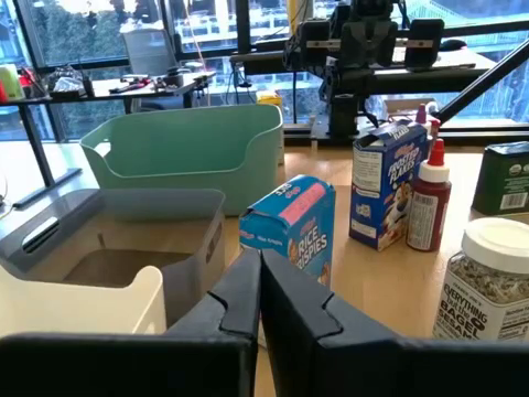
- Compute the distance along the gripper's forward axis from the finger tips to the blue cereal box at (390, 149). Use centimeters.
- 24.6 centimeters.
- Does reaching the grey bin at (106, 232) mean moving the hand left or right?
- Left.
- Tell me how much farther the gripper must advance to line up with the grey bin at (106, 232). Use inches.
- 12.4 inches.
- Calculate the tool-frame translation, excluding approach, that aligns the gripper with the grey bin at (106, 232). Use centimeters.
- 16.0 centimeters left; 13.4 centimeters down.
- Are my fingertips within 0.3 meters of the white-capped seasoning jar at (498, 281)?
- Yes.
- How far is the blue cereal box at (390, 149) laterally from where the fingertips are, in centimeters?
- 15.1 centimeters right.
